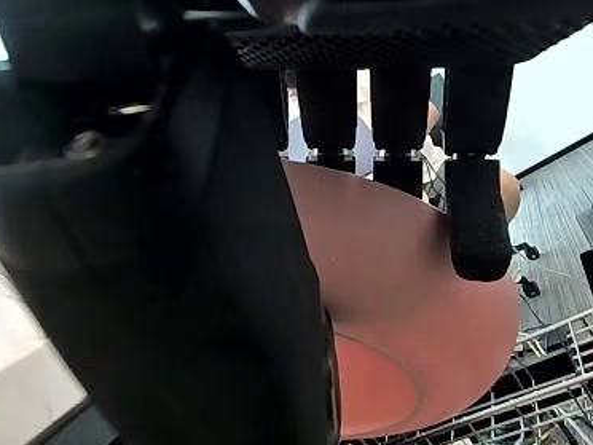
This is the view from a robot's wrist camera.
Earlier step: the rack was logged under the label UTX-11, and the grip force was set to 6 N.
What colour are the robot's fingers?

The robot's fingers are black.

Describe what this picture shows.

A black robotic hand is close to a round, reddish-pink dish above a metal wire rack, with a grey floor in the background.

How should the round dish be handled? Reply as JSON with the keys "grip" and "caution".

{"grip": "hold it firmly by the rim, with fingers on both faces", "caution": "lift it clear of the wires before moving it sideways"}

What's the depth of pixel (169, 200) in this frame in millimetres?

53

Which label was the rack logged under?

UTX-11

